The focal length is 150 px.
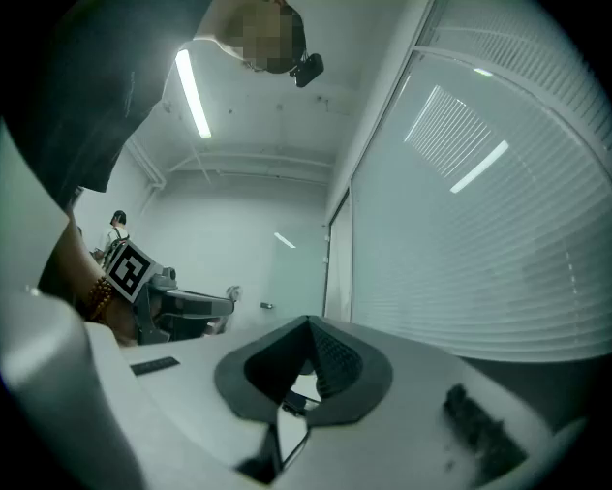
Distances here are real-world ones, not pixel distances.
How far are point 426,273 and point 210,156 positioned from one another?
287.3 centimetres

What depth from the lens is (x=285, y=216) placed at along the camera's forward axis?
85.82 inches

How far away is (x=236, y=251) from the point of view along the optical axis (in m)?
1.88

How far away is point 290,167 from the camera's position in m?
2.31

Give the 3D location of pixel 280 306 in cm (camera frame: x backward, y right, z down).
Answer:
(-174.7, -32.5, 77.9)

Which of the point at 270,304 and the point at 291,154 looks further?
the point at 291,154

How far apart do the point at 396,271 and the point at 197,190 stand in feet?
9.45

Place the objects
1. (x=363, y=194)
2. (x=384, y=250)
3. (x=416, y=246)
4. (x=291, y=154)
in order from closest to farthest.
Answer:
(x=416, y=246) → (x=384, y=250) → (x=363, y=194) → (x=291, y=154)

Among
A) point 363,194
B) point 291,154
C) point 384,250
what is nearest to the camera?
point 384,250

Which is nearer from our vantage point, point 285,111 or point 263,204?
point 285,111

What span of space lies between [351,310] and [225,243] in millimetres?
1788

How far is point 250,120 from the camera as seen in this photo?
156.2 cm

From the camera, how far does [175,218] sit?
1825mm

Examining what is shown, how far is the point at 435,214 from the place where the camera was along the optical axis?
42.0cm

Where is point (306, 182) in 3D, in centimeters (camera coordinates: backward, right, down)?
(-246.3, 0.8, -111.0)

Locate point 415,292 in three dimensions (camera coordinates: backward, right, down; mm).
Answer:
(-462, 418, 184)

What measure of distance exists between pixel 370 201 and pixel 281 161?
1869mm

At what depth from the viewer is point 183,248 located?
5.656ft

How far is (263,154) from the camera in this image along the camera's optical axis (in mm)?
2088

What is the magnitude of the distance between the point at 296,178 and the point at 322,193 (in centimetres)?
51.3

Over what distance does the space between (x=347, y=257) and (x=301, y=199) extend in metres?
1.50

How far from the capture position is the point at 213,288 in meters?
1.66

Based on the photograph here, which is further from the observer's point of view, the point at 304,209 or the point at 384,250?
the point at 304,209
